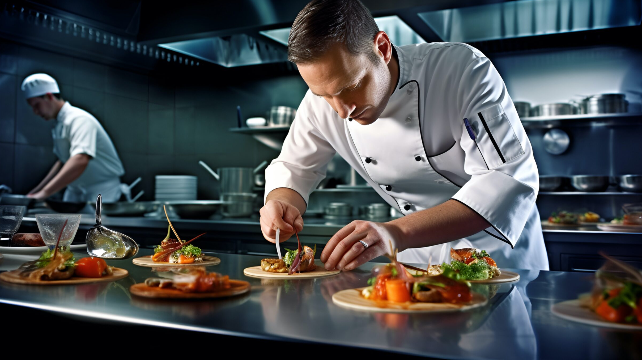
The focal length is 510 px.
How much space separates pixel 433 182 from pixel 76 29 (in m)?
2.95

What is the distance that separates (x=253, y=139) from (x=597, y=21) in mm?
2797

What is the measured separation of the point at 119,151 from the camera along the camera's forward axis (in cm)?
507

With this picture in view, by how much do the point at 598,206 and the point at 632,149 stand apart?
1.45 ft

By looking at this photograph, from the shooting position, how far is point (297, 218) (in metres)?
1.61

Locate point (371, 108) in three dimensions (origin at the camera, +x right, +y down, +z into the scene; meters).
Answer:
(0.14, -0.20, 1.45)

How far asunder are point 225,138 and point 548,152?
9.09 ft

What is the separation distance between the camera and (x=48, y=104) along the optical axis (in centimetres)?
423

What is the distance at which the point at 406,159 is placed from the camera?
174 cm

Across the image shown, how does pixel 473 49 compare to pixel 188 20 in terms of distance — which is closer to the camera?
pixel 473 49

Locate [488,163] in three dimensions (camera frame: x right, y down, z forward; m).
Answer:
(0.48, -0.05, 1.46)

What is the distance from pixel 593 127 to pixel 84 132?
3.84 m

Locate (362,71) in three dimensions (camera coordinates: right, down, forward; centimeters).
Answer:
(11, -29, 136)

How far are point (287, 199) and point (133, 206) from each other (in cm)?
217

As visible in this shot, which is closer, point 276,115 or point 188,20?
point 188,20

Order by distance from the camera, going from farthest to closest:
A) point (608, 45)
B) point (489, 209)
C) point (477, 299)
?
point (608, 45) > point (489, 209) > point (477, 299)

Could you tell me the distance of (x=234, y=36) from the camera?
3529mm

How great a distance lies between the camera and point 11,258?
1511 mm

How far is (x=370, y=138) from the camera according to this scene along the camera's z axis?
70.0 inches

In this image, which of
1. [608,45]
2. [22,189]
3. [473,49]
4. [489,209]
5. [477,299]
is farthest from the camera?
[22,189]

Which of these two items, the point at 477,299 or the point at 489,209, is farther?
the point at 489,209

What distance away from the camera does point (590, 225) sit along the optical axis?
3191 millimetres

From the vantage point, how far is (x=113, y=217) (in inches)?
140
